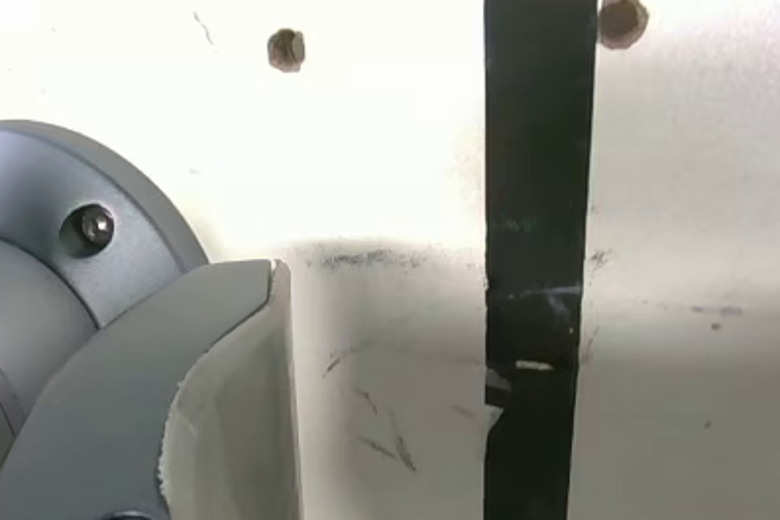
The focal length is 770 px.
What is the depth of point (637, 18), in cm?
13.8
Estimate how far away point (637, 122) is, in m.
0.146
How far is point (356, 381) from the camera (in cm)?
19.4
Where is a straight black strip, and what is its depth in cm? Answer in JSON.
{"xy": [537, 12], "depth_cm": 14.3}
